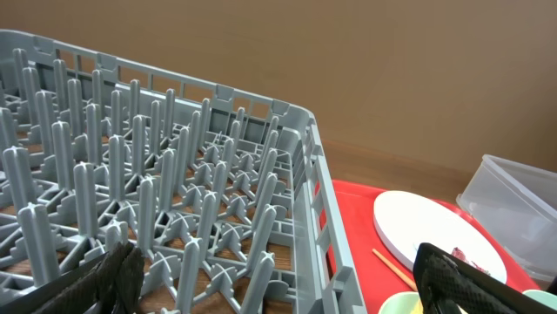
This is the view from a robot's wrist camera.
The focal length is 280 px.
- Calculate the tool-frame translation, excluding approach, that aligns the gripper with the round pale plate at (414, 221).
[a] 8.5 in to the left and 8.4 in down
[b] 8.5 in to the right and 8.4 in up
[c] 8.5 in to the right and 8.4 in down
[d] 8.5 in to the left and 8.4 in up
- c
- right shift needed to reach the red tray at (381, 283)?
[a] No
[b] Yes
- b
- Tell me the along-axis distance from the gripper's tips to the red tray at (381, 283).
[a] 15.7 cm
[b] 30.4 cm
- a
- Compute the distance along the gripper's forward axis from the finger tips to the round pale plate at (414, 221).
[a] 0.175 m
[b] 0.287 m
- b
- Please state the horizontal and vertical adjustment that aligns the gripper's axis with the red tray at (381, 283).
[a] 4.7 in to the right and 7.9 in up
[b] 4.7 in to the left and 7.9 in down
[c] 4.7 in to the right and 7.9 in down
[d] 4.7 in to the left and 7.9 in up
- c
